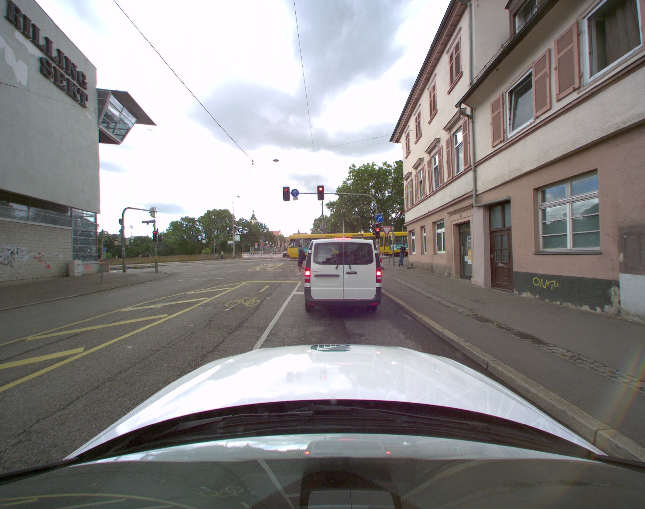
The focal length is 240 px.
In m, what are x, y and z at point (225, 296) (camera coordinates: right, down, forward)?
(-3.52, 1.48, 8.36)

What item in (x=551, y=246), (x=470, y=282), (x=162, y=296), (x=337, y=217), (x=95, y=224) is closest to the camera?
(x=551, y=246)

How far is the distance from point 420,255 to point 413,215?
3026 millimetres

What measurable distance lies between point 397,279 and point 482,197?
5.06 meters

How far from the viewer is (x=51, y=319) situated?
5945 mm

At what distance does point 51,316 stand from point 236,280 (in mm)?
6550

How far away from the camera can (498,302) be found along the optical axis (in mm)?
6586

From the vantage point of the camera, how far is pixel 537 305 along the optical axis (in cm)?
609

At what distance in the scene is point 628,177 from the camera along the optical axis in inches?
183

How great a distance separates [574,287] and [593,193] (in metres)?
2.17

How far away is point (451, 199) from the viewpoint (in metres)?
11.5

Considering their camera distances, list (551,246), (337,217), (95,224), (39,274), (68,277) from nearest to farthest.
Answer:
(551,246) < (39,274) < (68,277) < (95,224) < (337,217)

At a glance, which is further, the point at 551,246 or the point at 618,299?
the point at 551,246

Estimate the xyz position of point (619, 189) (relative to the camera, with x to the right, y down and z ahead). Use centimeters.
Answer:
(585, -126, 482)

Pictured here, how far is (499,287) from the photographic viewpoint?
8610mm

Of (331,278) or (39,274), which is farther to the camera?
(39,274)

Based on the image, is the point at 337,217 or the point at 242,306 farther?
the point at 337,217

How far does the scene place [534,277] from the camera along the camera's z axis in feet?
22.4

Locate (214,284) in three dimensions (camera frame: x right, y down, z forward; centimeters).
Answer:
(-517, 143, 1105)

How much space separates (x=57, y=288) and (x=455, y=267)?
62.3 ft

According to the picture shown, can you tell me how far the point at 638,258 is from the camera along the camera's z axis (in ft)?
15.0

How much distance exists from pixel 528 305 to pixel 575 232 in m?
2.05

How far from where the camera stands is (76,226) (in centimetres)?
1715
